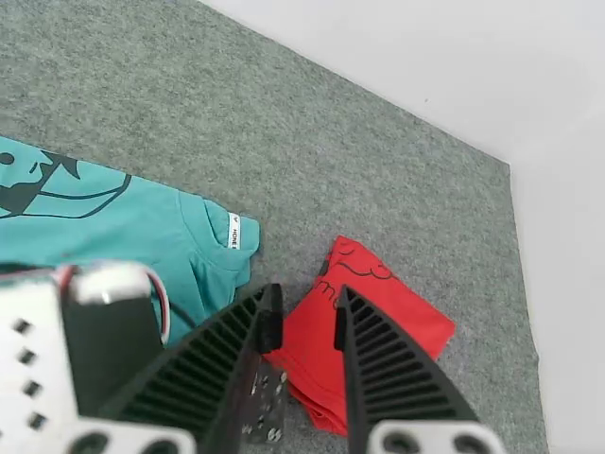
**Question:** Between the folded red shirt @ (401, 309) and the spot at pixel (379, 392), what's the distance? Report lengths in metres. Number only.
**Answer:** 0.344

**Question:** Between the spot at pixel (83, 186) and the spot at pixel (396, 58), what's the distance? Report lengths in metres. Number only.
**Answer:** 0.397

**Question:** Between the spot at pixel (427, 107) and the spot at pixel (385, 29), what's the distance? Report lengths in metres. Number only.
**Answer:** 0.137

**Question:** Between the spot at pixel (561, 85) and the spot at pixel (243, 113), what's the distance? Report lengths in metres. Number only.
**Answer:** 0.410

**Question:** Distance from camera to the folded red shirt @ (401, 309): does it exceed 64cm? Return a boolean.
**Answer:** False

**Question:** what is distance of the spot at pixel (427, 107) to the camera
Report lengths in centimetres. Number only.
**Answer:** 60.4

